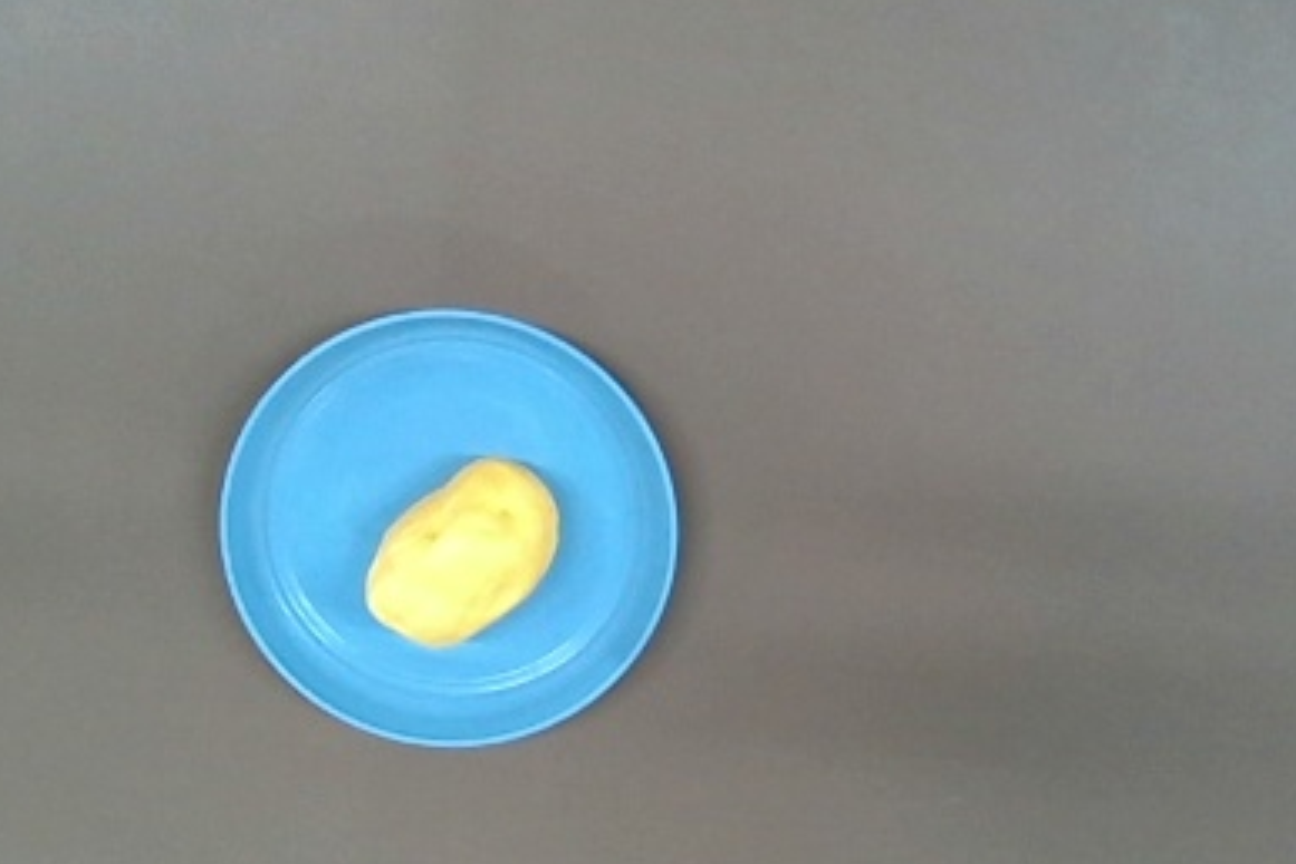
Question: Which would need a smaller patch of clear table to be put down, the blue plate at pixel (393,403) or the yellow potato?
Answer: the yellow potato

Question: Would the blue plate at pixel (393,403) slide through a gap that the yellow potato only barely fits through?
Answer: no

